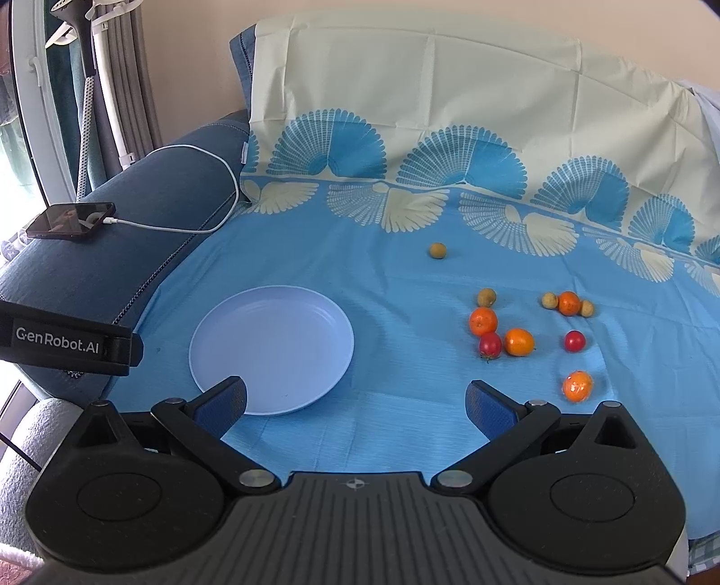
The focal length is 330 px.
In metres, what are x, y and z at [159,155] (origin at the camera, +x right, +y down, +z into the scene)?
(-0.374, -0.278, 0.515)

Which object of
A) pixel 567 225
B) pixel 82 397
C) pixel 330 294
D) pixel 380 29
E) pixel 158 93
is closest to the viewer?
pixel 82 397

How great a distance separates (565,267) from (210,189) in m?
0.662

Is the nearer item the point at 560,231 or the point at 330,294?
the point at 330,294

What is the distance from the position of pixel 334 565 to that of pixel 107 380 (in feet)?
1.443

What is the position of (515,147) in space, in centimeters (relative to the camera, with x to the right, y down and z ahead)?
(32.5, -31.6, 58.6)

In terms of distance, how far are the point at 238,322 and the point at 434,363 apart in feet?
0.816

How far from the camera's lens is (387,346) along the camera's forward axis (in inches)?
15.74

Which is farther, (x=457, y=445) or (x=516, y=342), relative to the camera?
(x=516, y=342)

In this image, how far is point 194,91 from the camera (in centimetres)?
79.4

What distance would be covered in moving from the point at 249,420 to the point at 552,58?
816 millimetres

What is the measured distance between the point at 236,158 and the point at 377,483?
0.720 m

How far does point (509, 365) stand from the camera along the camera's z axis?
0.376m

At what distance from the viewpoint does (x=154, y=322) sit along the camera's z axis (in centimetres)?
42.2

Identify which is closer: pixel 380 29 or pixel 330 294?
pixel 330 294

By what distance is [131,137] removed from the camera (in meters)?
0.769

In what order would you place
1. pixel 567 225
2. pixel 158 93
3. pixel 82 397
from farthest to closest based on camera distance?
pixel 158 93, pixel 567 225, pixel 82 397

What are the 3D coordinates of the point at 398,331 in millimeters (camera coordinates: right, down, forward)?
(52, 37, 418)

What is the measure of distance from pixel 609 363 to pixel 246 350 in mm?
480

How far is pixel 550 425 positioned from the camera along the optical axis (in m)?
0.073

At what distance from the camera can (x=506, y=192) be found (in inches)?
23.43

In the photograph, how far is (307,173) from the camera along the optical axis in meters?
0.702

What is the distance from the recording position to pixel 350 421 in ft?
1.067
